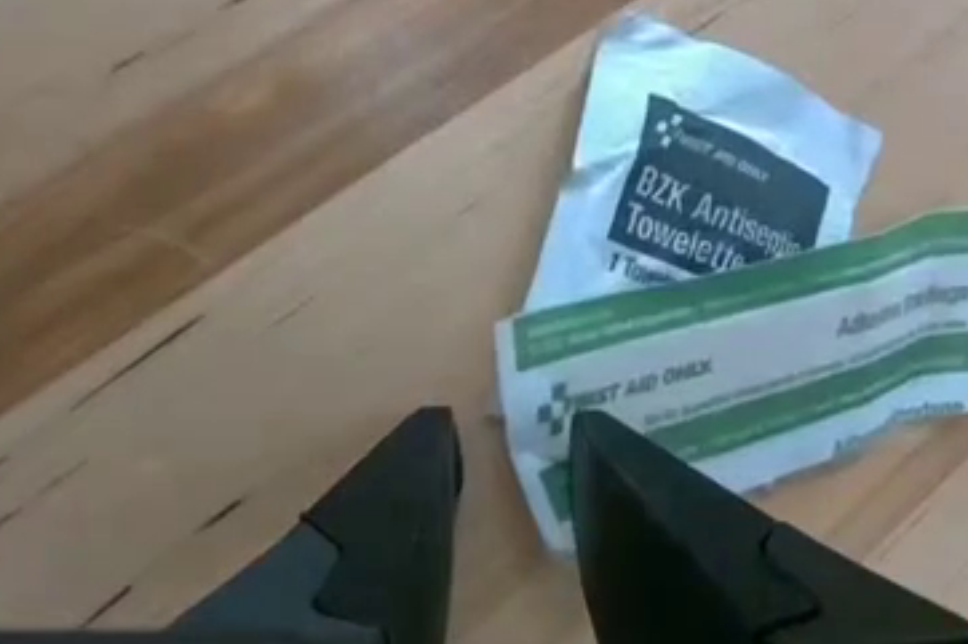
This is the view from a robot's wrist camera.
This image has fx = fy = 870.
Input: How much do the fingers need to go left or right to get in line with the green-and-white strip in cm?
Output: From here, 3.8cm right.
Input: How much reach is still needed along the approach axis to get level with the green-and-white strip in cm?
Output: 2.0cm in the pointing direction.
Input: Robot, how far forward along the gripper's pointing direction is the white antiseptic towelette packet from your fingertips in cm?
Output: Looks like 2.3cm.
